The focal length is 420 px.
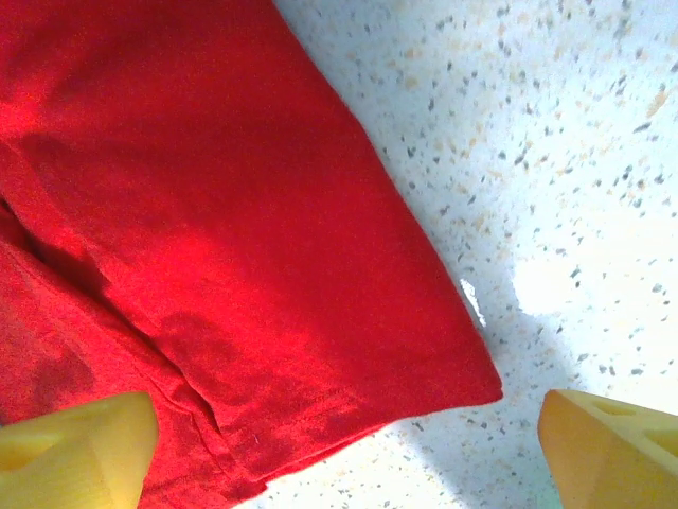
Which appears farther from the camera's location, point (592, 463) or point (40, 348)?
point (40, 348)

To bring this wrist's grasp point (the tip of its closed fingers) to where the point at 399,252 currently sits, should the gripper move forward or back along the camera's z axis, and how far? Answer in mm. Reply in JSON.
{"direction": "forward", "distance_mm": 58}

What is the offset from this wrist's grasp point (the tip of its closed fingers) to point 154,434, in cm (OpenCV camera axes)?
(-4.4, 0.6, 0.1)

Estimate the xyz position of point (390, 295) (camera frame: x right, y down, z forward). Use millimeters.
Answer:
(19, 14, 156)

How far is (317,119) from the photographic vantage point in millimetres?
145

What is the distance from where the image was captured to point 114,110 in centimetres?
15.6

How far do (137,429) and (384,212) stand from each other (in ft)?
0.329

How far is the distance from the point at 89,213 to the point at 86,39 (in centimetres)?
6.5

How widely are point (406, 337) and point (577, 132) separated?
3.64 inches

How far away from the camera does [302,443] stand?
179 millimetres

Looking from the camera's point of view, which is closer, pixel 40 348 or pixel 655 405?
pixel 655 405

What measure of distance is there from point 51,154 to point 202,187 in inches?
2.54

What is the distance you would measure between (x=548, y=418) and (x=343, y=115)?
0.359 feet

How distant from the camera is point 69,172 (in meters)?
0.165

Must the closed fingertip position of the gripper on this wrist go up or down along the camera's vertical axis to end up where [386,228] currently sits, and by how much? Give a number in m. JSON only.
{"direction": "up", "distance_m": 0.046}

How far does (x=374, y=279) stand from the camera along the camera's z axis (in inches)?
6.13

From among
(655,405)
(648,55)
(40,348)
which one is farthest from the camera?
(40,348)

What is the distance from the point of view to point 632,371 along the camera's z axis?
0.153m

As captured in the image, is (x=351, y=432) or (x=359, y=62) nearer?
(x=359, y=62)

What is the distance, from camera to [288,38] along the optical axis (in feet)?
0.457

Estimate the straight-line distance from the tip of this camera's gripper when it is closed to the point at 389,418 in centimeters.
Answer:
8.7

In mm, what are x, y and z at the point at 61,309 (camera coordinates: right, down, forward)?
(-121, 22, 179)

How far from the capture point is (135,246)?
170mm

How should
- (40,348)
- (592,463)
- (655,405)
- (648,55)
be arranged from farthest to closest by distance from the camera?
(40,348) > (655,405) > (648,55) > (592,463)

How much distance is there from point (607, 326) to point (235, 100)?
15.8cm

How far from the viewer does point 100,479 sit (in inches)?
2.91

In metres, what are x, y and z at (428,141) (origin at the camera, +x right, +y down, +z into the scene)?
(0.030, -0.040, 0.143)
